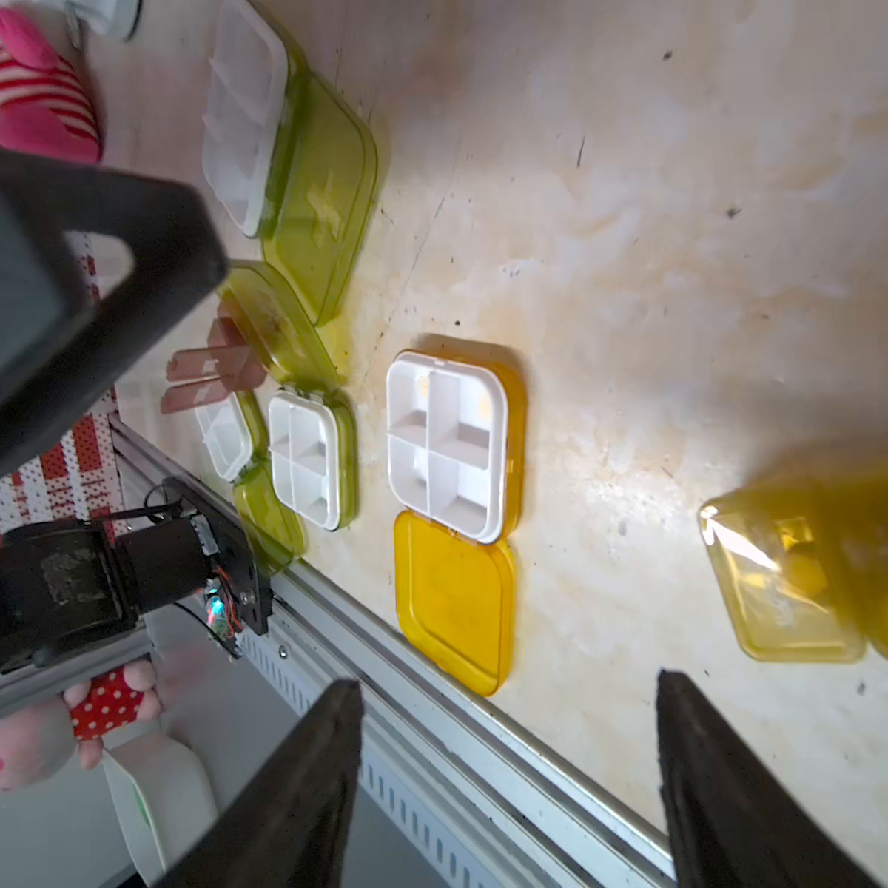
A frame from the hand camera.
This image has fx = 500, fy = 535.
[request] how much sideways and how much vertical for the gripper to target the amber box near x=873, y=567
(Unit: cm)
[reply] right: 7.8 centimeters; up: 1.7 centimeters
[request] Along the approach direction, how far is the amber box near x=873, y=567 past the fingertips in cm?
[reply] around 2.1 centimeters
